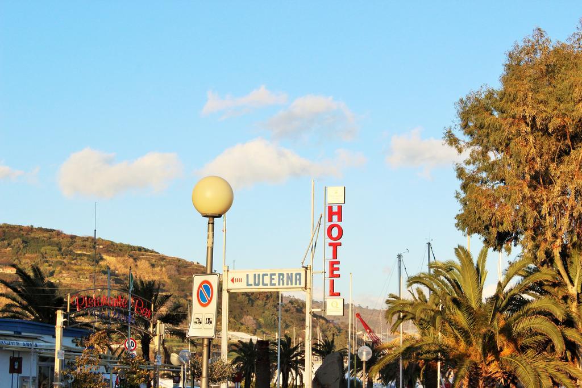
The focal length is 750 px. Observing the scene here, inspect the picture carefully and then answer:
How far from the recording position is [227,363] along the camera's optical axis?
77.0 ft

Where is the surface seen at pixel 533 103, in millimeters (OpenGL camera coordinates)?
(11040, 4106, -33906)

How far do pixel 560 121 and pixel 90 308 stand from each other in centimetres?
2345

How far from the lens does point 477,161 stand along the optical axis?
3916cm

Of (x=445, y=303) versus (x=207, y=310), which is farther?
(x=445, y=303)

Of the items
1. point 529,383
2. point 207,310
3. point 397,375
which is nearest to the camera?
point 207,310

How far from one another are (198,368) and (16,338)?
13009 millimetres

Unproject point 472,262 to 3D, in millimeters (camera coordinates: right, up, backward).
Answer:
(7840, -2969, -32219)

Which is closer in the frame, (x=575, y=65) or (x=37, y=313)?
(x=575, y=65)

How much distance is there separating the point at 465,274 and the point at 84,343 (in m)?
17.0

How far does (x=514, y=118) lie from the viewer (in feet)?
115

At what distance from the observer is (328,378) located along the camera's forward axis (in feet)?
153

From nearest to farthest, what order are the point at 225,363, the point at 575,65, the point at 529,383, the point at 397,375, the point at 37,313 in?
the point at 225,363 → the point at 529,383 → the point at 575,65 → the point at 37,313 → the point at 397,375

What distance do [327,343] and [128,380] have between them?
34888 mm

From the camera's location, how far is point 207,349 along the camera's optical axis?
11.4 m

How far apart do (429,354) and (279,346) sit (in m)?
25.6

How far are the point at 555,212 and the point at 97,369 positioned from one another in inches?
855

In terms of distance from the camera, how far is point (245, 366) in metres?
59.8

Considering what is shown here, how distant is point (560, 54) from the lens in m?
35.0

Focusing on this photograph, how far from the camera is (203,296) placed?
11242mm

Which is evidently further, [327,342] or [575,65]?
[327,342]

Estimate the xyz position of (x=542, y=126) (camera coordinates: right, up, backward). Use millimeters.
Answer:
(11543, 3104, -34250)

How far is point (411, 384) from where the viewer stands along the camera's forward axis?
59.7 meters
